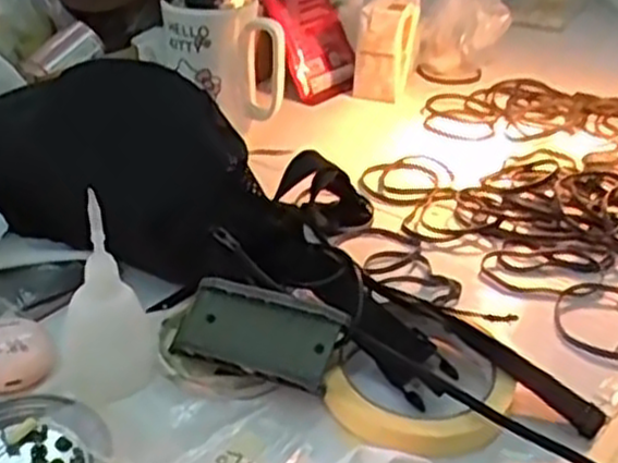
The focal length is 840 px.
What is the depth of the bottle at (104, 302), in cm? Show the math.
Endpoints: (100, 206), (67, 386)
Real size ≈ 9.2 cm
Size in pixels = √((100 - 67)² + (386 - 206)²) = 183 px
Depth = focal length · real size / size in pixels = 840 · 9.2 / 183 = 42.2 cm
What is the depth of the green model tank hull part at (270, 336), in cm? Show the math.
Endpoints: (185, 312), (332, 354)
Real size ≈ 8.1 cm
Size in pixels = √((332 - 185)² + (354 - 312)²) = 153 px
Depth = focal length · real size / size in pixels = 840 · 8.1 / 153 = 44.5 cm
